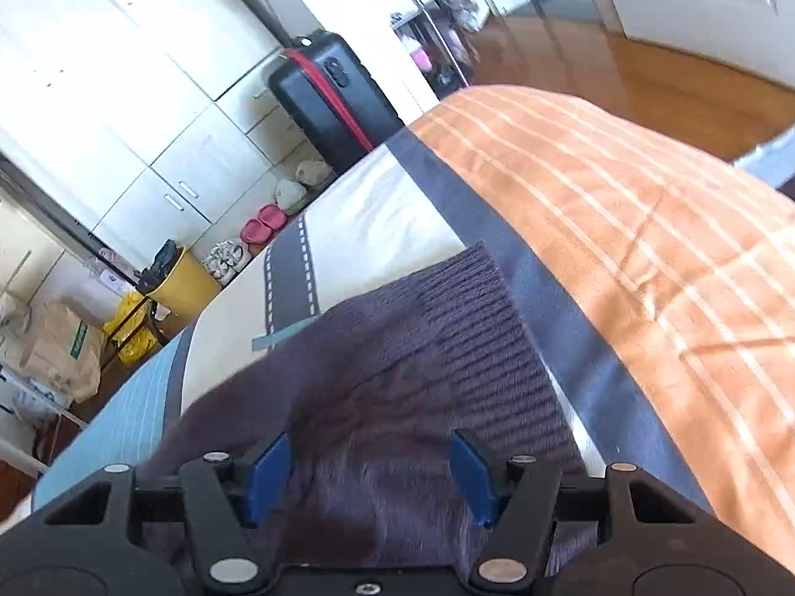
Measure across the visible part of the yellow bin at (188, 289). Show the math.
Physical size ≈ 19.7 cm
Opposite edges: (170, 310), (204, 268)
Size in pixels = √((204 − 170)² + (310 − 268)²) = 54 px
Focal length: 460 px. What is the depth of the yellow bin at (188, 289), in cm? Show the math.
Depth = focal length × physical size ÷ size in pixels = 460 × 19.7 ÷ 54 = 167.8 cm
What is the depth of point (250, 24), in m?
1.420
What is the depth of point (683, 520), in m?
0.065
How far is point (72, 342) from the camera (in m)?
1.538
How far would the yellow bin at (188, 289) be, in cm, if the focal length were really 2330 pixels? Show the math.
Depth = focal length × physical size ÷ size in pixels = 2330 × 19.7 ÷ 54 = 850.0 cm
